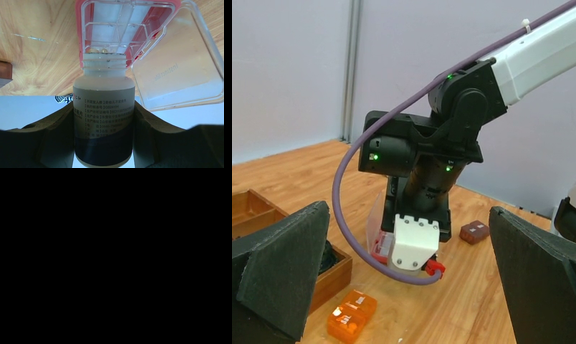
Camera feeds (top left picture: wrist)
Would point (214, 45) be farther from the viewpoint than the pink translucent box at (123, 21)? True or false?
False.
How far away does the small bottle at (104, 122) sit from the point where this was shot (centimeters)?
9.1
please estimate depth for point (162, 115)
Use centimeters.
64.1
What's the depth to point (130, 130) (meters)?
0.105
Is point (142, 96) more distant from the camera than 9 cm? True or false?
True.
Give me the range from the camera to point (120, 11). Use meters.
0.100
